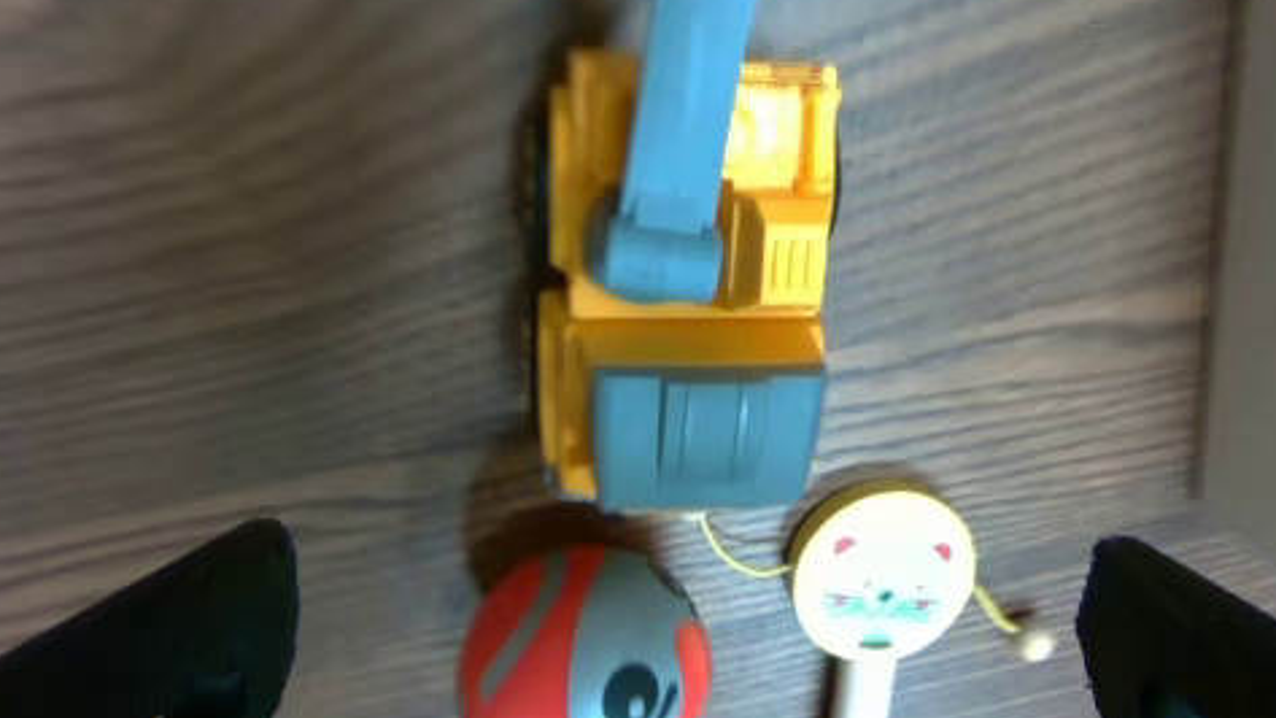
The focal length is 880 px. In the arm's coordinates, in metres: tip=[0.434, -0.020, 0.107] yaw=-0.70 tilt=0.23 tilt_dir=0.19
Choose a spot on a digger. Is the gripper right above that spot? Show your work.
Digger: pixel (689, 344)
Where the gripper would land: (643, 376)
Offset right in the image ~ 0.009 m
Offset up in the image ~ 0.002 m
Image right, in the arm's axes = (cos(yaw), sin(yaw)) = (cos(-0.70), sin(-0.70)) = (0.765, -0.644)
Image up, in the arm's axes = (-sin(yaw), cos(yaw)) = (0.644, 0.765)
Move = offset right * image right + offset up * image up = 0.009 * (0.765, -0.644) + 0.002 * (0.644, 0.765) = (0.008, -0.004) m
Target = tip + move = (0.434, -0.020) + (0.008, -0.004) = (0.442, -0.024) m
Distance to move = sqrt(0.008**2 + (-0.004)**2) = 0.009 m
Lined up (within 0.02 m)? 0.009 < 0.02, so yes
